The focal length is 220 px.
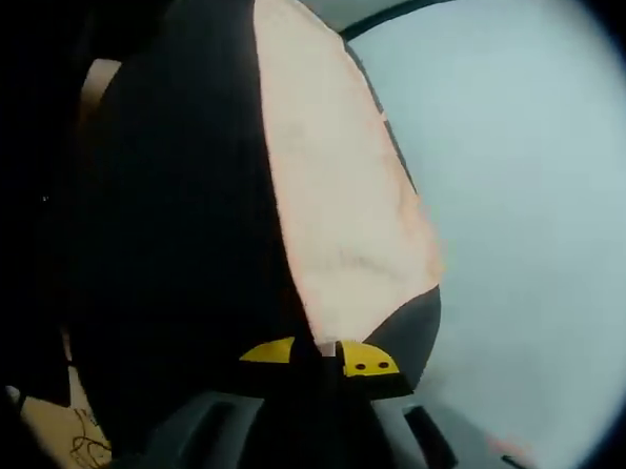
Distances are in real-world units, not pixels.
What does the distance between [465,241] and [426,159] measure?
27.4 centimetres

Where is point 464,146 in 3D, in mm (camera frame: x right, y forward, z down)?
(447, 510, -265)

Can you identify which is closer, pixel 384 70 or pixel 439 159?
pixel 439 159

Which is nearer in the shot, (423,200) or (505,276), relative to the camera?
(505,276)

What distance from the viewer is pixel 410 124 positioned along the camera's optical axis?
2.038ft

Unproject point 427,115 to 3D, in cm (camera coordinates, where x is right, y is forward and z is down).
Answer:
(37.2, 58.2, -39.5)

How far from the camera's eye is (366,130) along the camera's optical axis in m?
0.329

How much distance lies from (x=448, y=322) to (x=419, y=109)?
68.2 cm

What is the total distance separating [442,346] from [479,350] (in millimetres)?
121

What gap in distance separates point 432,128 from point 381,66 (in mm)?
381

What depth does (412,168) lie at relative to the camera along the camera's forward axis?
2.034 ft

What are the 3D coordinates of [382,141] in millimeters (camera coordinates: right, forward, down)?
(125, 366, -171)

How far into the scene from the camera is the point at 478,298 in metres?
0.468

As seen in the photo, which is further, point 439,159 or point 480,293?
point 439,159

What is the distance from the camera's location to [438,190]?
1.862ft

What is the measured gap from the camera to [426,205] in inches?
23.22

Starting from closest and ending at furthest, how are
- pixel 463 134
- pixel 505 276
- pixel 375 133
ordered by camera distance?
pixel 375 133
pixel 505 276
pixel 463 134

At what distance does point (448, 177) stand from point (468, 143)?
13.2 cm

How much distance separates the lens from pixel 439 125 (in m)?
0.560

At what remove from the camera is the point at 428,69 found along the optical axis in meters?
0.562

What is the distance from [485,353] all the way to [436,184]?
1.733 ft

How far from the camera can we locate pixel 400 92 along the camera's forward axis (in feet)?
2.102

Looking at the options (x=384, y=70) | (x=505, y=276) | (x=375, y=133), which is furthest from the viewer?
(x=384, y=70)
